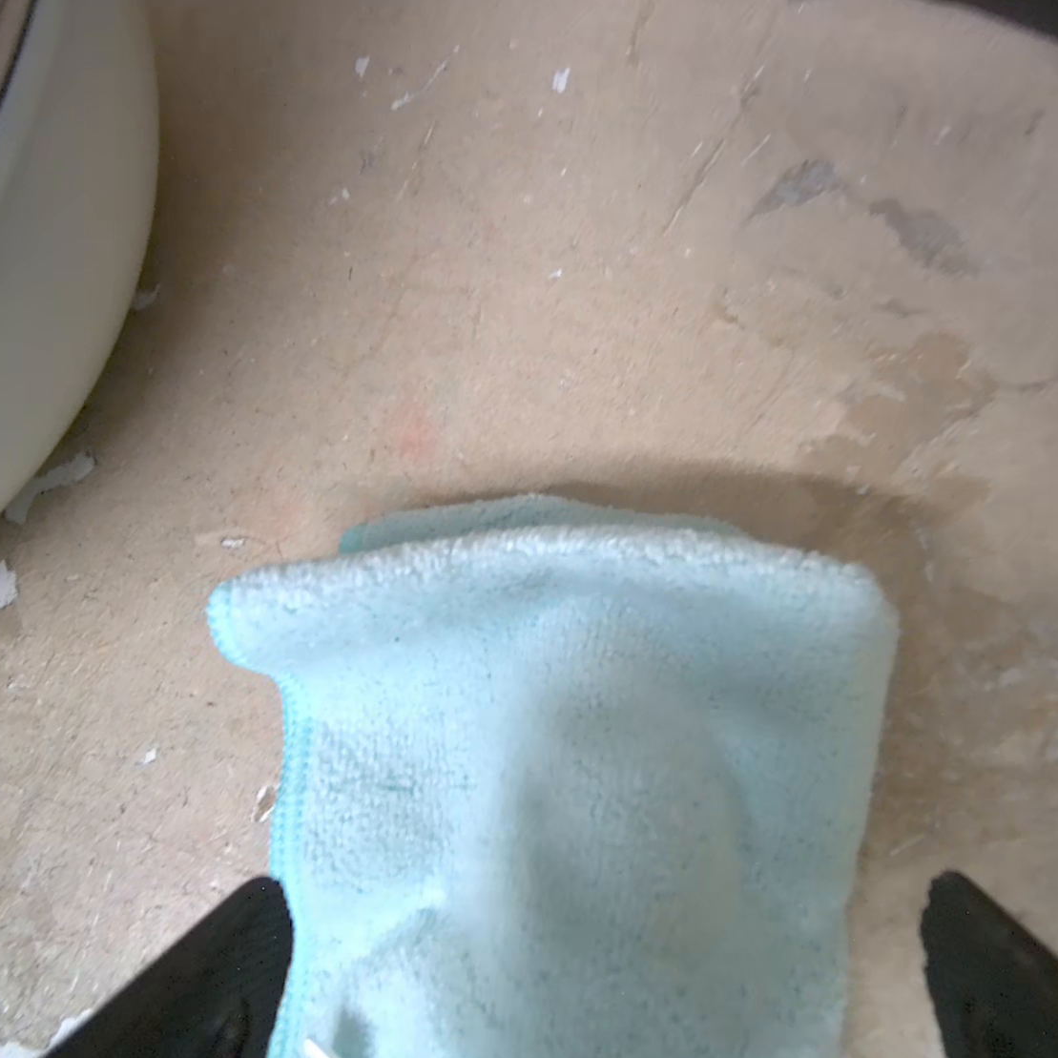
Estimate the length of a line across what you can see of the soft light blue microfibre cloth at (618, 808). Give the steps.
True size ≈ 13.6 cm
Edges: (275, 808), (866, 808)
Apparent size = 866 − 275 = 591 px
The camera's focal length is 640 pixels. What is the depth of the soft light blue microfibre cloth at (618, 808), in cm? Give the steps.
Distance from the camera = focal length × true size ÷ apparent size = 640 × 13.6 ÷ 591 = 14.7 cm
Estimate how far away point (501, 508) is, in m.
0.171
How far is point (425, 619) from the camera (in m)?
0.138
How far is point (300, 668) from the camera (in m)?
0.145
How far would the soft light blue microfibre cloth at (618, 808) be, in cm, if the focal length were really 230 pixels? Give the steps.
Distance from the camera = focal length × true size ÷ apparent size = 230 × 13.6 ÷ 591 = 5.3 cm
